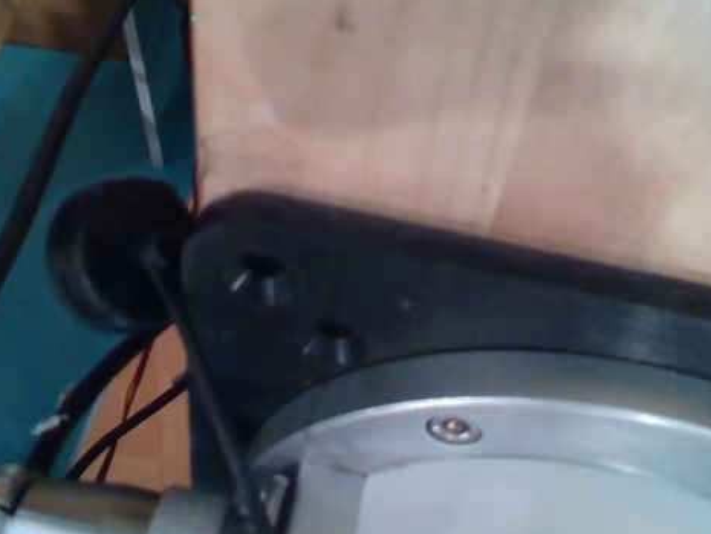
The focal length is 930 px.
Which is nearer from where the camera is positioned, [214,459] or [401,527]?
[401,527]

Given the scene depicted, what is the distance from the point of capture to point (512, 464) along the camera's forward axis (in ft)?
0.483

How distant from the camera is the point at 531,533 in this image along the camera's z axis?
14.1 cm

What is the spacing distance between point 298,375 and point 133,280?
0.111ft

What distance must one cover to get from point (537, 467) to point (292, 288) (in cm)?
4.7

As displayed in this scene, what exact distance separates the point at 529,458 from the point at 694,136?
59mm

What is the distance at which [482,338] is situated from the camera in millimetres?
145

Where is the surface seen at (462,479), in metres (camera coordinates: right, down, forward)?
(0.017, 0.033, 0.147)

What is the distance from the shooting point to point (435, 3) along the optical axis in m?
0.108

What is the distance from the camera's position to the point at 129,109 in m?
1.277

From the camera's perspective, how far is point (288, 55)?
11.8cm

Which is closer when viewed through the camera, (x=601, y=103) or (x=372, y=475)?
(x=601, y=103)

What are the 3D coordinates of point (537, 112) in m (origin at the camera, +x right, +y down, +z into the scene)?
(0.023, -0.019, 0.118)

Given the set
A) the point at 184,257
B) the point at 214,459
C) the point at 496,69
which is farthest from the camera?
the point at 214,459

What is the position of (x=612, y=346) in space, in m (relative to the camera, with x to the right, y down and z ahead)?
(0.038, 0.012, 0.140)

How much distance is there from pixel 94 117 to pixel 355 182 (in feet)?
3.998

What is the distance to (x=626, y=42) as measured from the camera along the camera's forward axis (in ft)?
0.354

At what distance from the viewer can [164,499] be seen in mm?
164

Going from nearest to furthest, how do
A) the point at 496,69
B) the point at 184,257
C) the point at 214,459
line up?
1. the point at 496,69
2. the point at 184,257
3. the point at 214,459

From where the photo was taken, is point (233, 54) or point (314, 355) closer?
point (233, 54)

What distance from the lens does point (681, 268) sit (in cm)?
13.4

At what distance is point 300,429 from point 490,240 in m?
0.049

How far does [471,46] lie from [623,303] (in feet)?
0.149
